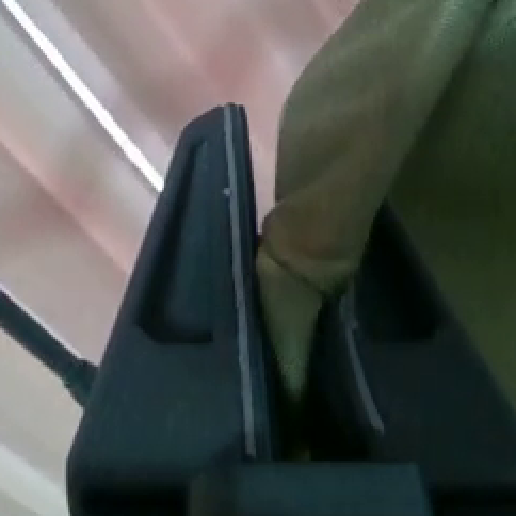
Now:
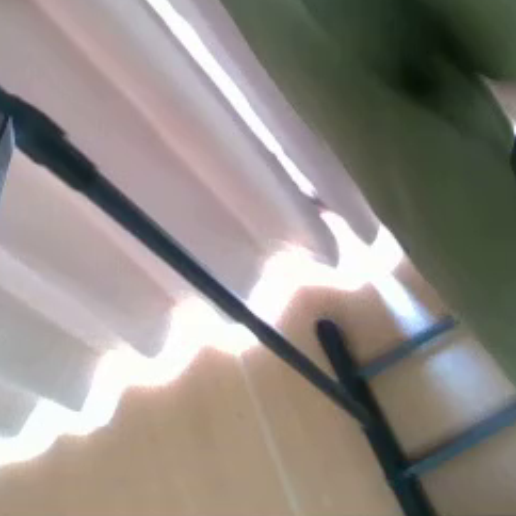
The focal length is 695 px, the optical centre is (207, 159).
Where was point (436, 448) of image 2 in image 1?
out of view
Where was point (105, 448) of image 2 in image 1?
out of view
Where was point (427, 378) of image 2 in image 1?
out of view
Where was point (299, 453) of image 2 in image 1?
out of view
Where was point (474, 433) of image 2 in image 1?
out of view
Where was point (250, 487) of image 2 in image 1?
out of view
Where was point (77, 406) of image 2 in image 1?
out of view
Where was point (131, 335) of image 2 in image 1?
out of view
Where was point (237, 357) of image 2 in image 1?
out of view
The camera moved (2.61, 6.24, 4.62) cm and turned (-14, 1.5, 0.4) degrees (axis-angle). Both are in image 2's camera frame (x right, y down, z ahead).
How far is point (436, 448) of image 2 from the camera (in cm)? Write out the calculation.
Same point in image 1: out of view, so can't triangulate
Estimated depth ≈ 98.9 cm
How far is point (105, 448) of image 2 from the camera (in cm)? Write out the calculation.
Same point in image 1: out of view, so can't triangulate
Estimated depth ≈ 127.1 cm
